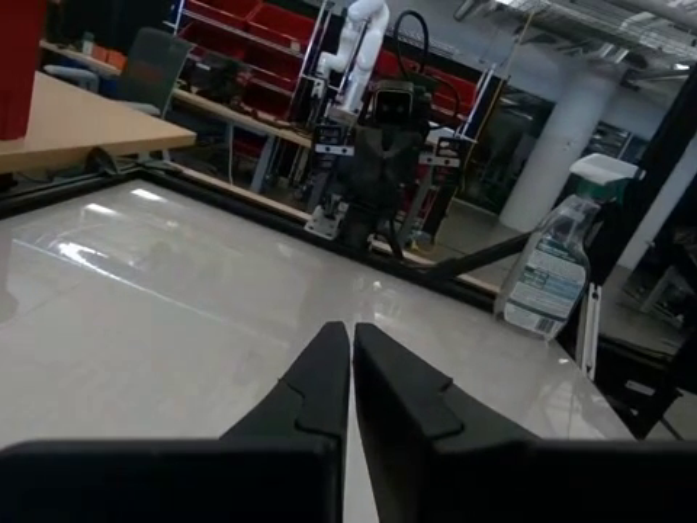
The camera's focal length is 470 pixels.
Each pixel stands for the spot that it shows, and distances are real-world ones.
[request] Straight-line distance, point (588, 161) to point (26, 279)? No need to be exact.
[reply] 28 inches
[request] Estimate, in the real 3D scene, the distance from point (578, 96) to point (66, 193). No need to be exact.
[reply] 207 inches
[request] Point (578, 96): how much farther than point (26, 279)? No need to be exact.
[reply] 176 inches
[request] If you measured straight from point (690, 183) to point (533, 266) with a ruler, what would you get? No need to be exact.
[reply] 205 inches
